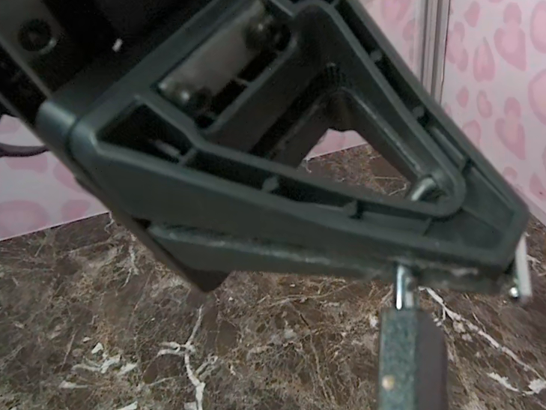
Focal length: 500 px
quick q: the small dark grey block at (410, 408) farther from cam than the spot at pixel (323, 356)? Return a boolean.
false

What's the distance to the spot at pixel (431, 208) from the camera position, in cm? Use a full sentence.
The range from the camera to the spot at pixel (431, 208) is 9 cm.

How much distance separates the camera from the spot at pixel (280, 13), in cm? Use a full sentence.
The spot at pixel (280, 13) has a depth from the camera of 11 cm.

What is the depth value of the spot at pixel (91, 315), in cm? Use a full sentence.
Relative to the camera, the spot at pixel (91, 315) sits at a depth of 57 cm.

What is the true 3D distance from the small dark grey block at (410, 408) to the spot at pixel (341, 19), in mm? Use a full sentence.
As the crow flies, the small dark grey block at (410, 408) to the spot at pixel (341, 19) is 75 mm.

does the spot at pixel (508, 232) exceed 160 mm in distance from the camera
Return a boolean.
false

